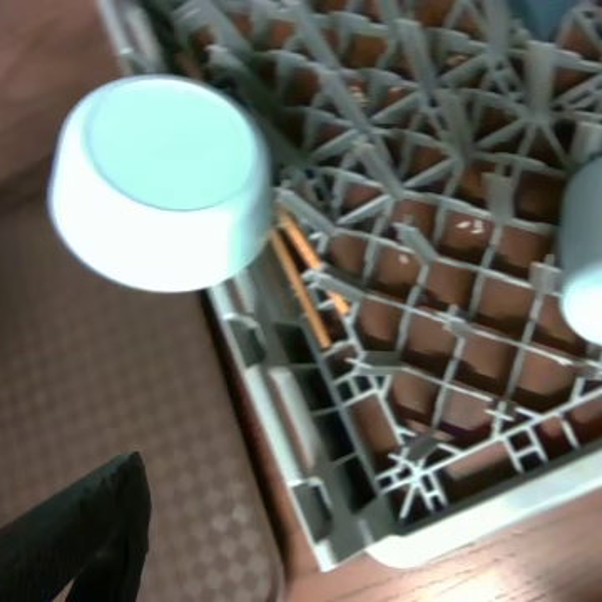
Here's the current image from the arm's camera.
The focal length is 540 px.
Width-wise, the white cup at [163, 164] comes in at 10.4 centimeters.
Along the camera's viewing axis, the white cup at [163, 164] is 26.2 centimeters out.
